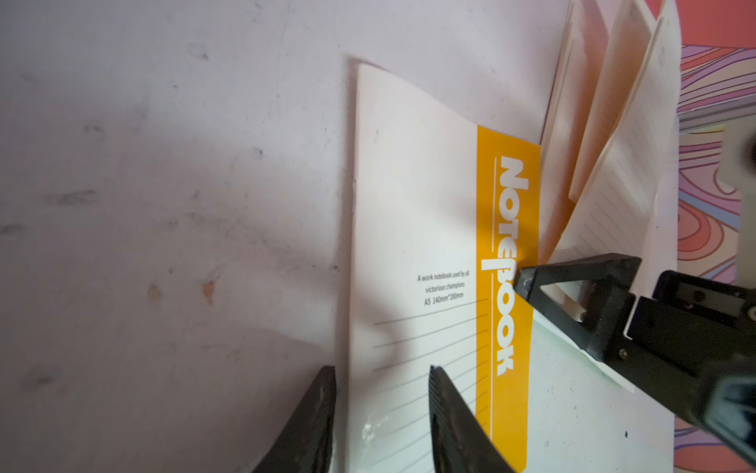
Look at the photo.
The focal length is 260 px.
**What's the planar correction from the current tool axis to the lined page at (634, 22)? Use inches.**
Right by 8.1 inches and up by 5.3 inches.

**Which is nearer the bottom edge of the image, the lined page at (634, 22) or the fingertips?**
The fingertips.

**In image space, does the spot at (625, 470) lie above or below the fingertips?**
Below.

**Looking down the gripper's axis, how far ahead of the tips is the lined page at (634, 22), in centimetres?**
19.9 centimetres.

